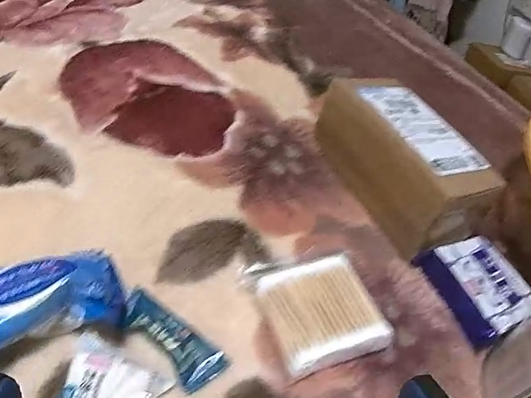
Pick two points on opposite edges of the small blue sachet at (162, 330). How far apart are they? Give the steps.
Real span ~ 7.9 cm
Edge pixels: (129, 297), (212, 380)
Apparent span = sqrt((212 - 129)**2 + (380 - 297)**2) = 117 px
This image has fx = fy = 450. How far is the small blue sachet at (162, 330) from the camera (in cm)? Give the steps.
Depth = focal length * real span / apparent span = 450 * 7.9 / 117 = 30.4 cm
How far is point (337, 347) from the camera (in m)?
0.270
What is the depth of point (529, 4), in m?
1.178
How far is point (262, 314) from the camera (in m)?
0.309
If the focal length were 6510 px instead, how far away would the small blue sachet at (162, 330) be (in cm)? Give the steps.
Depth = focal length * real span / apparent span = 6510 * 7.9 / 117 = 439.6 cm
